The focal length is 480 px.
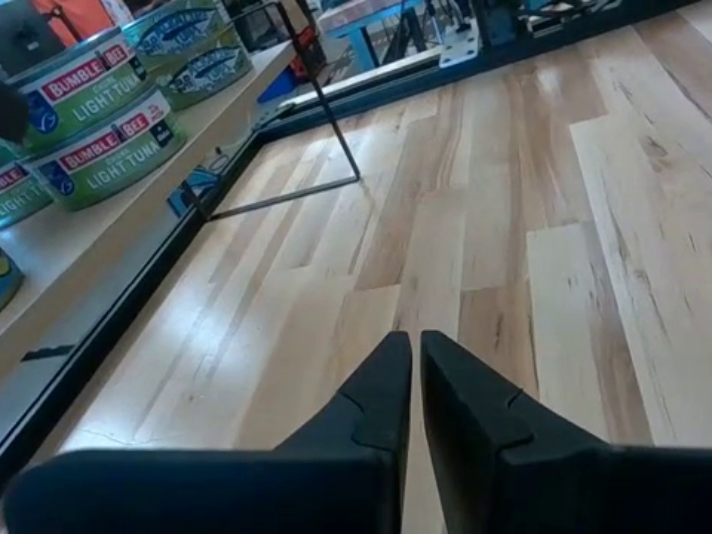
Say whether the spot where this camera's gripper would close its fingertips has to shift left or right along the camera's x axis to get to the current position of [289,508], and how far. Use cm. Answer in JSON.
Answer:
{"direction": "left", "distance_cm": 2.0}

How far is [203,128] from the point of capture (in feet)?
0.967

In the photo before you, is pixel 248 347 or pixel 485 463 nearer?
pixel 485 463

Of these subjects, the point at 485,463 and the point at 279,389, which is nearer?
the point at 485,463

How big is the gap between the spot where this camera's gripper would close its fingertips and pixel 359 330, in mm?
215

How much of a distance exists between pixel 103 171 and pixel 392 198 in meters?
0.255

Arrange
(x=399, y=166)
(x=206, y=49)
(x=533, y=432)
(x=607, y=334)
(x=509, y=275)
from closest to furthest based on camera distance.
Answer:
(x=533, y=432) < (x=607, y=334) < (x=509, y=275) < (x=206, y=49) < (x=399, y=166)

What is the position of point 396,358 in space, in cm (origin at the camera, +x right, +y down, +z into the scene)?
(0.8, 1.7, 8.8)

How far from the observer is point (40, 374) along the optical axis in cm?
41.6

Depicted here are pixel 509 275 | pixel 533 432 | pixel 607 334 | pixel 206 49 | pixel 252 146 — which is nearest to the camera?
pixel 533 432

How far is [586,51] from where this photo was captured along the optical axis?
0.514 metres

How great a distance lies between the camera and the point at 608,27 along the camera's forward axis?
530 mm

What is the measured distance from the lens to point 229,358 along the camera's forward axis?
35.8 cm

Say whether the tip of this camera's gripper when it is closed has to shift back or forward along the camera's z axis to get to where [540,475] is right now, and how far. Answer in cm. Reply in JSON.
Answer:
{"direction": "back", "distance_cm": 6.2}

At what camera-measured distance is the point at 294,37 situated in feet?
1.347

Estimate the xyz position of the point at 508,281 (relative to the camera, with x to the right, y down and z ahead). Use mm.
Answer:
(96, 9, 299)

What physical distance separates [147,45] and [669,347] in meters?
0.372

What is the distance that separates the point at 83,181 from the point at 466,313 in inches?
8.72

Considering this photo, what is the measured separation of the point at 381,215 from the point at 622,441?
10.78 inches

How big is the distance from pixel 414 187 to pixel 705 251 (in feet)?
0.792

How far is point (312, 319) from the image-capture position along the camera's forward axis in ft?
1.158

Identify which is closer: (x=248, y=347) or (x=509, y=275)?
(x=509, y=275)

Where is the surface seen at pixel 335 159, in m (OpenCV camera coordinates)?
(-0.023, -0.126, 0.566)

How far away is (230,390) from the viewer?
1.078 ft

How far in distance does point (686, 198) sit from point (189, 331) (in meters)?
0.380

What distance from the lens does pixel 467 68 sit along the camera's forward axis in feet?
1.950

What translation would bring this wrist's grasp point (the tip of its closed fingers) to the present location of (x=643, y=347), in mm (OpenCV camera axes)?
(124, 19, 116)
